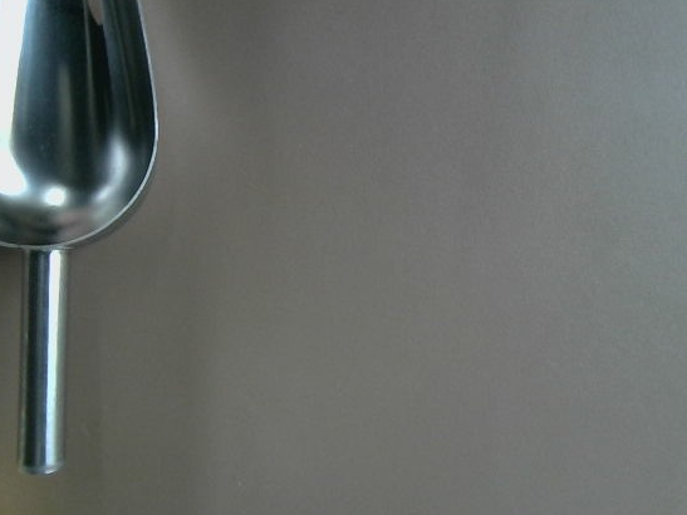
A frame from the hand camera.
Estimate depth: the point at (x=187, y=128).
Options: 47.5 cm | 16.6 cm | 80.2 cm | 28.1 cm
28.1 cm
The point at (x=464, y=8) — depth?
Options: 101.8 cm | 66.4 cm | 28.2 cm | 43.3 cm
28.2 cm
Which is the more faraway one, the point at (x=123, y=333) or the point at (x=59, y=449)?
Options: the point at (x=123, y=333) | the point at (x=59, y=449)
the point at (x=123, y=333)
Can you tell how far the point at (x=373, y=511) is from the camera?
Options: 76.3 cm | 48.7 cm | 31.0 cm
31.0 cm
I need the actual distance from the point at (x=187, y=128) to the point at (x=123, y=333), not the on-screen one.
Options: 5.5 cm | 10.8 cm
10.8 cm
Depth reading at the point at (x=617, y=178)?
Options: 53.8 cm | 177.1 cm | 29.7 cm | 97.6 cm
29.7 cm
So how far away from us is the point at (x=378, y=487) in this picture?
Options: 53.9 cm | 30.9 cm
30.9 cm
